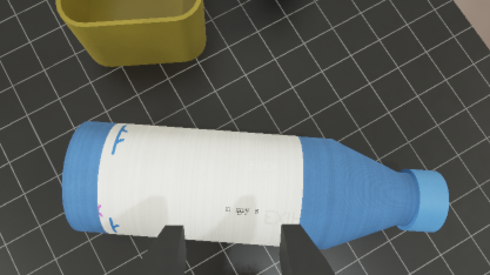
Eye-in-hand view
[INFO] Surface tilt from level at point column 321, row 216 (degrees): 28 deg
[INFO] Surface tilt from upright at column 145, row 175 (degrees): 88 deg
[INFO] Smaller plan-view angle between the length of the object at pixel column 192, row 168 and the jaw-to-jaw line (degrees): 5 deg
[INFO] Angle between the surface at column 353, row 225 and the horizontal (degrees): 45 deg
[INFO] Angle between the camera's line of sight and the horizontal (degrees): 76 deg
